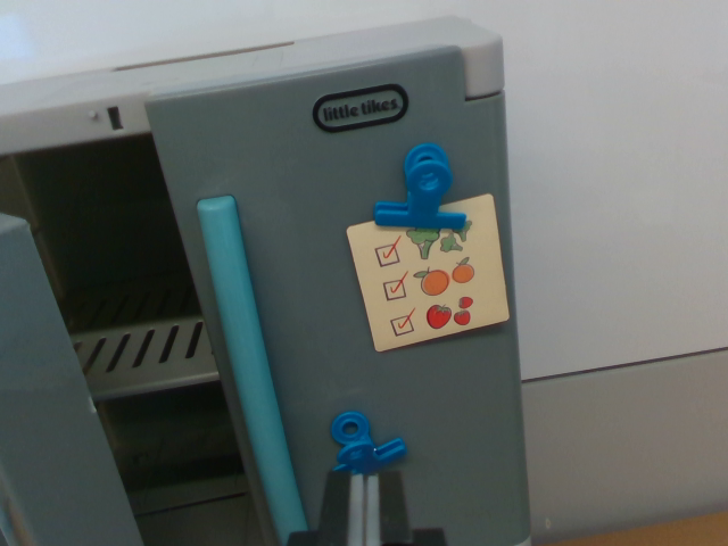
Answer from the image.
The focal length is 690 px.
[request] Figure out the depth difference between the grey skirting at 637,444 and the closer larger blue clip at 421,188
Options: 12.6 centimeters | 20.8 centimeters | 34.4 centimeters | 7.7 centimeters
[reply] 34.4 centimeters
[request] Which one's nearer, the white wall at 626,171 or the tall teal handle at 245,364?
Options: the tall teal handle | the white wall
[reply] the tall teal handle
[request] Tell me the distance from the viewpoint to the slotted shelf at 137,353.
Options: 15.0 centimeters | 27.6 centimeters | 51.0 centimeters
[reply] 51.0 centimeters
